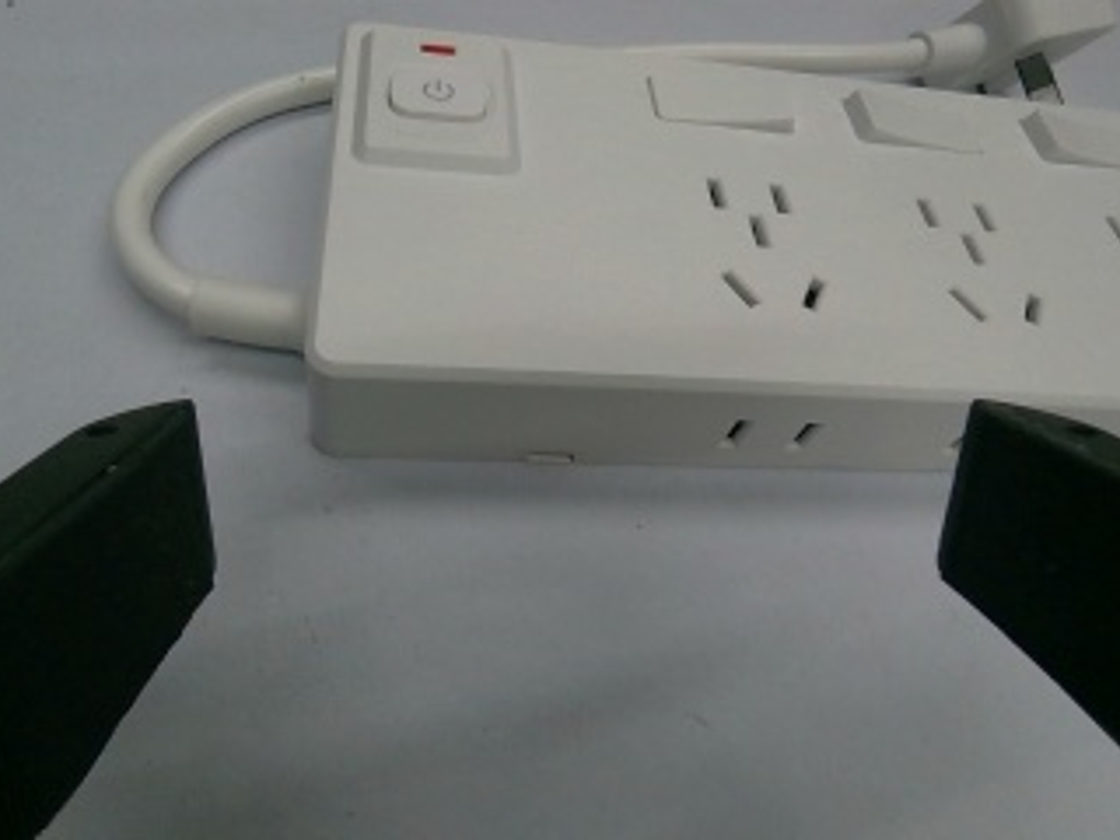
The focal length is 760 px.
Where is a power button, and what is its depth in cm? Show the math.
Pixel: (439, 92)
Endpoints: (390, 92), (488, 92)
Span in pixels = 488 − 390 = 98 px
Real span ≈ 1.8 cm
Distance from the camera = focal length × real span / span in pixels = 760 × 1.8 / 98 = 14.0 cm
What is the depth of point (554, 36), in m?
0.203
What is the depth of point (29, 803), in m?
0.060
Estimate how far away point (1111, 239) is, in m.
0.154
